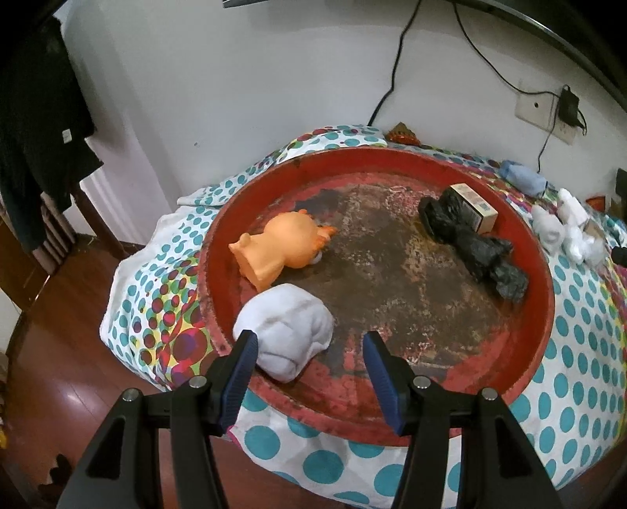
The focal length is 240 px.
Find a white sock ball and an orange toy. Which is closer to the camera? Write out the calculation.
White sock ball: at (286, 333), depth ≈ 13.1 cm
Orange toy: at (282, 251), depth ≈ 18.3 cm
Comparison: 13.1 < 18.3
Closer: white sock ball
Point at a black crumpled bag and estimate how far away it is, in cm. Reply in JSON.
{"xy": [470, 243], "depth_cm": 18.2}
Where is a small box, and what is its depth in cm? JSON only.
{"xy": [476, 208], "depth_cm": 20.7}
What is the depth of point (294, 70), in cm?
34.1
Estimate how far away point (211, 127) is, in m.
0.485
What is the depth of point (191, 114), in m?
0.459
